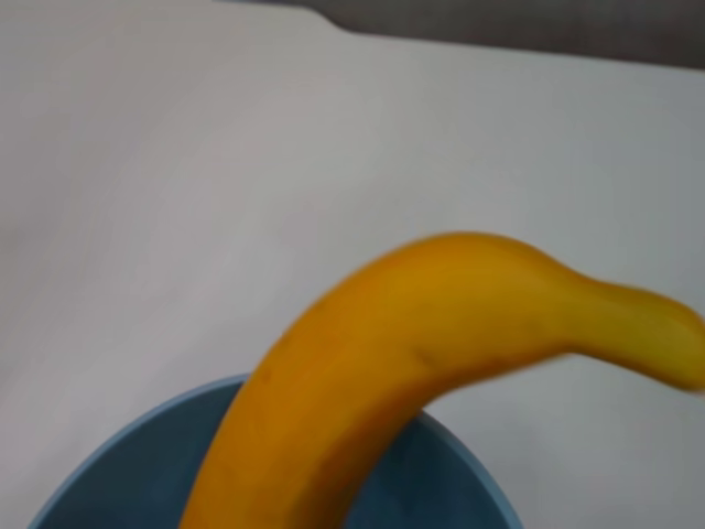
Pick the nearer of pixel (565, 77) and pixel (162, 65).
pixel (565, 77)
Pick the nearer of pixel (218, 118) and pixel (640, 205).
pixel (640, 205)
Pick the nearer of pixel (123, 244) and pixel (641, 248).
pixel (641, 248)
what is distance of pixel (592, 397) to the camera
I need it in cm.
roughly 30.0 cm
Calculate the distance from pixel (162, 65) to pixel (123, 244). I need it in cm.
roughly 18.0 cm
